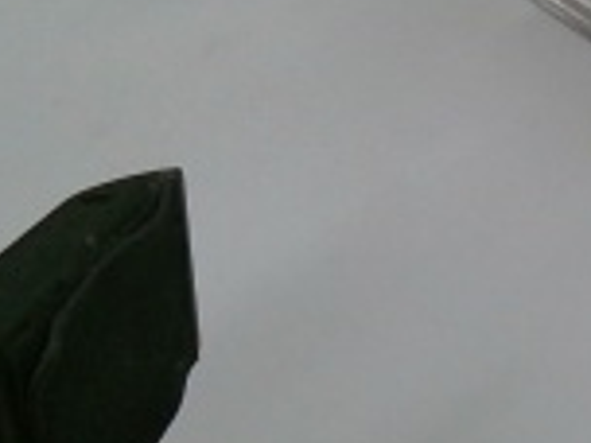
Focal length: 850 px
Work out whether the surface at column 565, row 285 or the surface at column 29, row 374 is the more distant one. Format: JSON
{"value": "surface at column 565, row 285"}
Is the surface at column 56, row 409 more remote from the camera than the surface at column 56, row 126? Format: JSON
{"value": false}
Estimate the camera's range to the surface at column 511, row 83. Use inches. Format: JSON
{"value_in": 13.1}
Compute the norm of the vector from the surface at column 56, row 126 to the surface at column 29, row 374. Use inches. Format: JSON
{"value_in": 10.3}
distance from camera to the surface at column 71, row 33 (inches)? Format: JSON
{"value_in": 13.6}
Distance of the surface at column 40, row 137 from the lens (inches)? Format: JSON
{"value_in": 12.5}
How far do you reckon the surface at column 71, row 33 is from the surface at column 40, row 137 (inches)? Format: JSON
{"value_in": 2.1}
